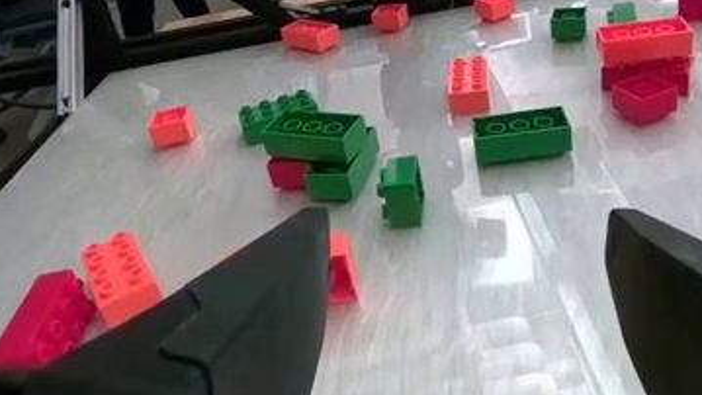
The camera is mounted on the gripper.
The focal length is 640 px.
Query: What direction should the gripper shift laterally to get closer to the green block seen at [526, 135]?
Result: right
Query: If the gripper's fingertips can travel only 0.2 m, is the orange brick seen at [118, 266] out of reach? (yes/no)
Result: yes
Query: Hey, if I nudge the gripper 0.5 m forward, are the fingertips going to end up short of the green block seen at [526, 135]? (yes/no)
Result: no
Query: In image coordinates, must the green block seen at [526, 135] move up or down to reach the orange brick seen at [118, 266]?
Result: down
